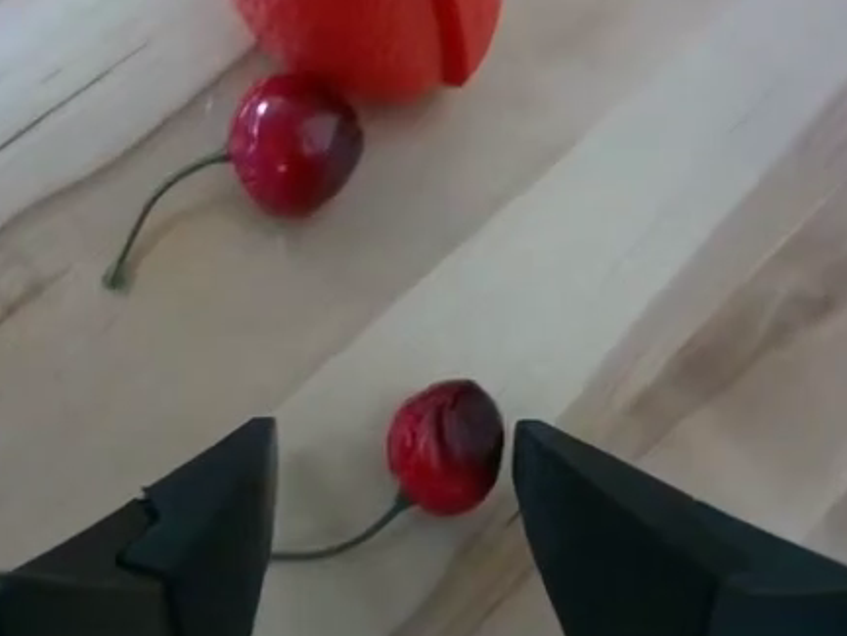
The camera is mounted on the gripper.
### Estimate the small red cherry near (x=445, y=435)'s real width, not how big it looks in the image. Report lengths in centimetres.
2.0 centimetres

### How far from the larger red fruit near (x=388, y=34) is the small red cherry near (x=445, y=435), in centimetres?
6.3 centimetres

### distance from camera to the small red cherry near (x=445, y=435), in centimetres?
10.3 centimetres

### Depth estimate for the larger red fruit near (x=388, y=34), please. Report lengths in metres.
0.095 metres

